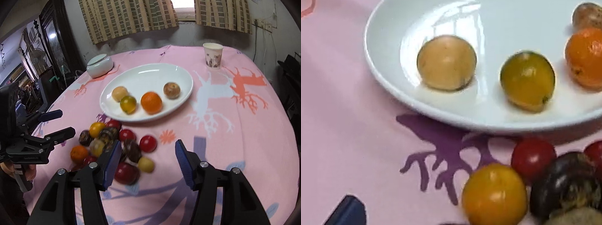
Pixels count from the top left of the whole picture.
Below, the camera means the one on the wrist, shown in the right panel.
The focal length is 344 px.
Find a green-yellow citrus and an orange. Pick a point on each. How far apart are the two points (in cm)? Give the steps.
Green-yellow citrus: at (526, 81), depth: about 23.3 cm
Orange: at (592, 59), depth: about 24.5 cm
Offset across the image: about 5.4 cm
Depth offset = 24.5 - 23.3 = 1.2 cm
Straight-line distance = sqrt(offset across the image^2 + depth offset^2) = sqrt(5.4^2 + 1.2^2) = 5.5 cm
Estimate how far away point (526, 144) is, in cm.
21.0
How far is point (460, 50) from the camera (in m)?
0.26
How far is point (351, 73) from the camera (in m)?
0.29
